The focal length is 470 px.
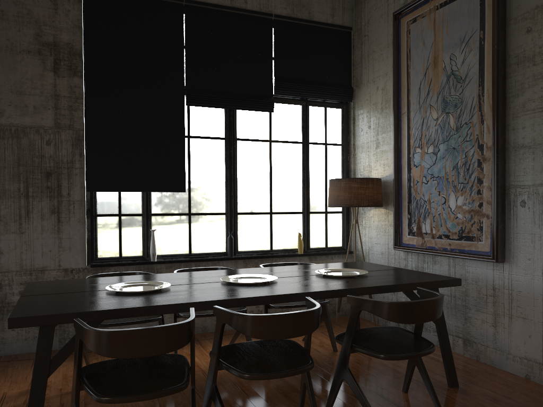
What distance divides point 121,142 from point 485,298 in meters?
4.60

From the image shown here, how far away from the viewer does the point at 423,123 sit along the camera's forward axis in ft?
18.7

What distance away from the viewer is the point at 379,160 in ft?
21.8

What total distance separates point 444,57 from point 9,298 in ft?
18.7

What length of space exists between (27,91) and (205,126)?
2.15 metres

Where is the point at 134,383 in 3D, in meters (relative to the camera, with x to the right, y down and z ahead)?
(-0.85, 1.03, 2.94)

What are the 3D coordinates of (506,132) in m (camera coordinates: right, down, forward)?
(2.35, -0.87, 4.71)

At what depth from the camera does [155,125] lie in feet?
19.8

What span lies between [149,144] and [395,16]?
3.58 meters

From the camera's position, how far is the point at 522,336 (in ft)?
15.0

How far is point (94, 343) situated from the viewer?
8.78ft

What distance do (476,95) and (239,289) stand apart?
3.26 metres

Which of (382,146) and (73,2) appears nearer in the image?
(73,2)

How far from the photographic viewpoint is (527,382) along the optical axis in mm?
4437

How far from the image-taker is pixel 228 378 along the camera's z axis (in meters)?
4.61

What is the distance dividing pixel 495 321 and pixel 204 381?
3020 mm

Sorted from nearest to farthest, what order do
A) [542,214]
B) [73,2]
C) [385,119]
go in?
[542,214] < [73,2] < [385,119]

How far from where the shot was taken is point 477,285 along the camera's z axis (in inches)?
200

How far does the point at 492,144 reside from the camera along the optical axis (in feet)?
15.4

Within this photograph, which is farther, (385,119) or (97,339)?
(385,119)

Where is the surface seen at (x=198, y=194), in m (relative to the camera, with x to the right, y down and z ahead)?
(-0.99, -0.32, 6.35)

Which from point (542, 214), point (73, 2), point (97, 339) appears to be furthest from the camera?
point (73, 2)

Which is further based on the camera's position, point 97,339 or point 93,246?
point 93,246
